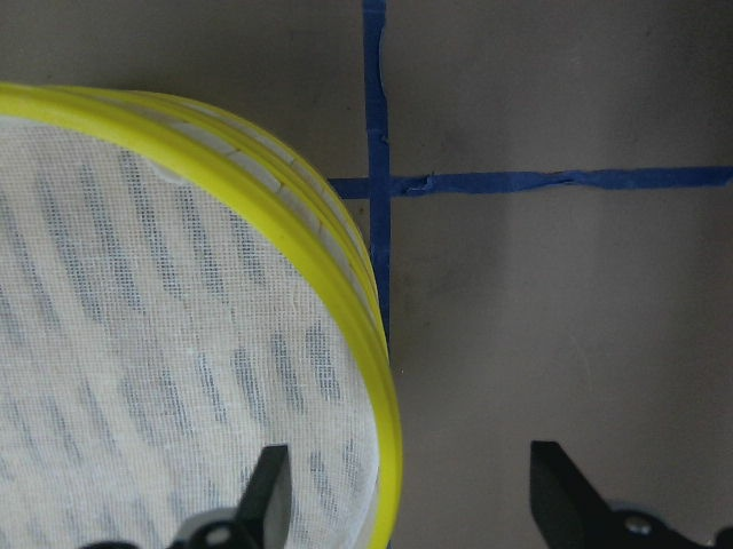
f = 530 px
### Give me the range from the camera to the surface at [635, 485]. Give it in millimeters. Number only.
313

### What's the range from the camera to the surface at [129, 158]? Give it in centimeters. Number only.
15.7

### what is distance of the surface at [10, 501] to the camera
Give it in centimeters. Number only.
19.4

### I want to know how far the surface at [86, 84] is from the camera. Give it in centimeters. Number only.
23.2

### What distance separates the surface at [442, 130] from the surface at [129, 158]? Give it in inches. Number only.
5.5

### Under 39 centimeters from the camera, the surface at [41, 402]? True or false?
true

